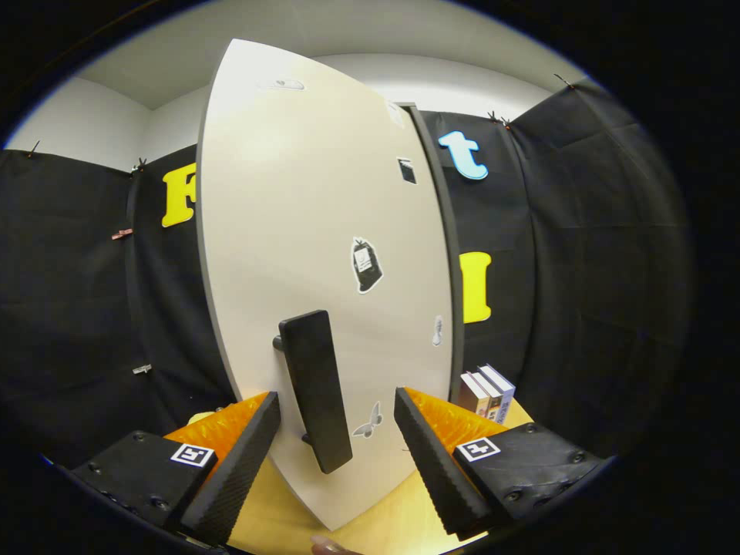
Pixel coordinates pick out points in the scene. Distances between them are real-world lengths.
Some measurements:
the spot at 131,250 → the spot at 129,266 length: 3.0in
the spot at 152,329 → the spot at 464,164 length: 58.6in
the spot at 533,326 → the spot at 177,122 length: 80.1in
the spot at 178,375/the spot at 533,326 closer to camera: the spot at 178,375
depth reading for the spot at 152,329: 27.7in
